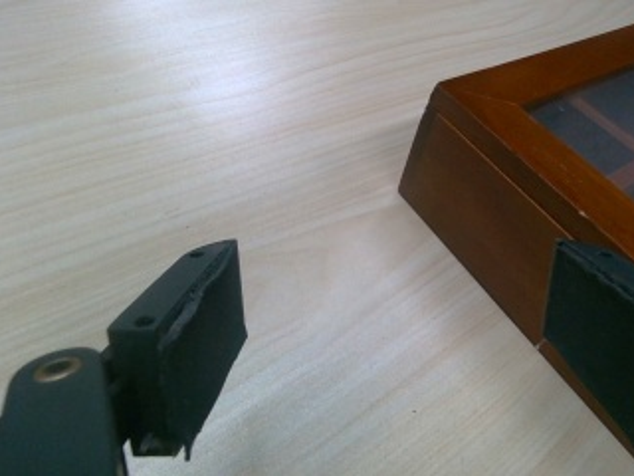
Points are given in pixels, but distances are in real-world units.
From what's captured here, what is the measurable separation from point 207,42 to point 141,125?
82 millimetres

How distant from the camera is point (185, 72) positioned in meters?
0.247

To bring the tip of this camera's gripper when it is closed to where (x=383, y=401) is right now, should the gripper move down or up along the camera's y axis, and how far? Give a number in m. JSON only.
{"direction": "down", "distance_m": 0.050}

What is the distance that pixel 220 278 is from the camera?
0.083m

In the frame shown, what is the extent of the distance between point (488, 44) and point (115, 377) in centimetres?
32.9

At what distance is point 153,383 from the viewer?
0.065 metres

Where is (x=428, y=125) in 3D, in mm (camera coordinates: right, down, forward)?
(46, -46, 172)

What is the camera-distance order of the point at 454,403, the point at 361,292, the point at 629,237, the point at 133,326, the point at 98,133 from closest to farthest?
1. the point at 133,326
2. the point at 629,237
3. the point at 454,403
4. the point at 361,292
5. the point at 98,133

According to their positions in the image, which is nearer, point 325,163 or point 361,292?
point 361,292

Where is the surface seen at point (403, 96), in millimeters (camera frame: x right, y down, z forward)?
(52, -85, 255)

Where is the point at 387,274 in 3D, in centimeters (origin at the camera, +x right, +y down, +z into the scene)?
(3.0, 1.5, 18.0)

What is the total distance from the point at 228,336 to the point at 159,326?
0.076 feet

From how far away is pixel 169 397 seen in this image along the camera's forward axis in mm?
66

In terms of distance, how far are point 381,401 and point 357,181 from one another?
105 mm

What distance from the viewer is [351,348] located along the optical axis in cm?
16.0

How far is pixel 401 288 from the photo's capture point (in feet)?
0.577

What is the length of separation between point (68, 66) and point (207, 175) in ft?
0.361

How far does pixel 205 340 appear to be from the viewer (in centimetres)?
7.7

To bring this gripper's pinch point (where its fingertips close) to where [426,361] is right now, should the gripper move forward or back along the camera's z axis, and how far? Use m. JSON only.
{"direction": "forward", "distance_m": 0.046}

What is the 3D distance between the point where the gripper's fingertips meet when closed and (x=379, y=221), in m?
0.086

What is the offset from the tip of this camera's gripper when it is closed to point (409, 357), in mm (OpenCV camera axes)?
(16, 37, 46)

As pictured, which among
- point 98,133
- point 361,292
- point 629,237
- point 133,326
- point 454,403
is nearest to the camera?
point 133,326

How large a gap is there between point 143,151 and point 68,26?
11.7cm

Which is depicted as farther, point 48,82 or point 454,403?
point 48,82

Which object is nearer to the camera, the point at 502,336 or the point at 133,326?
the point at 133,326

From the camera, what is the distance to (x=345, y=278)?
17.7 centimetres

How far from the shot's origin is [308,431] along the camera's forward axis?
14.2 cm
